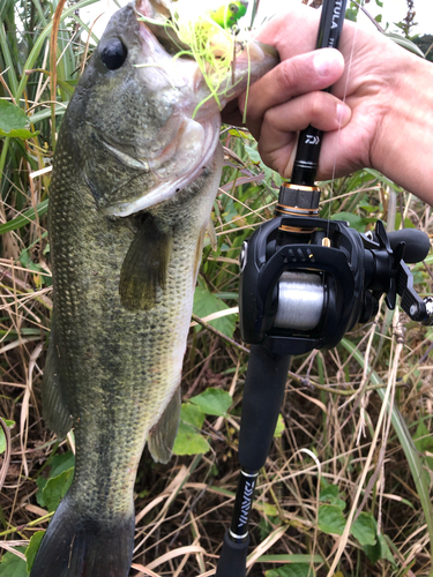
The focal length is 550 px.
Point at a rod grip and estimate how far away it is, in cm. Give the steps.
Pixel: (261, 405)
Endpoints: (249, 471), (269, 352)
Size in pixels = sqrt((269 - 249)^2 + (471 - 352)^2) = 121 px
Physical size: about 6.3 cm
Distance from the camera = focal length * physical size / size in pixels = 550 * 6.3 / 121 = 28.6 cm
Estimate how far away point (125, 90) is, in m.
0.249
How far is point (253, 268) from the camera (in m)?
0.238
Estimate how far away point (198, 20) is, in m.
0.224
